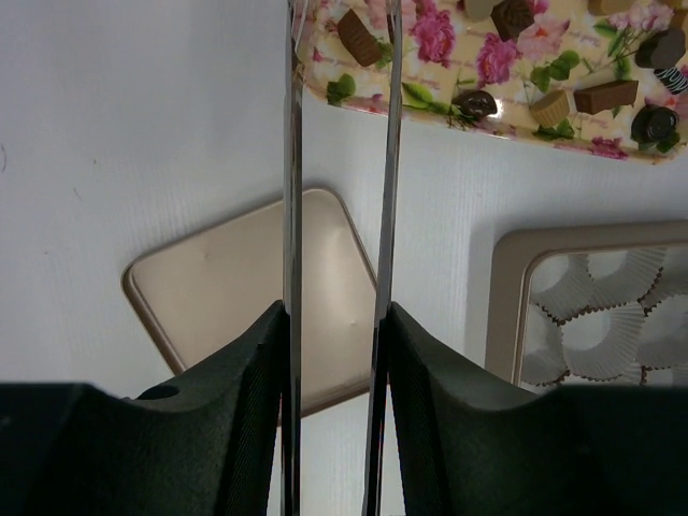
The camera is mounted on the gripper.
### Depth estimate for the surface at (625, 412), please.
3.3cm

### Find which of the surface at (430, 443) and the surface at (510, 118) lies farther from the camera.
the surface at (510, 118)

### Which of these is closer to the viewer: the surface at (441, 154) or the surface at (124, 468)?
the surface at (124, 468)

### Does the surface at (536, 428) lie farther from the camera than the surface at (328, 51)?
no

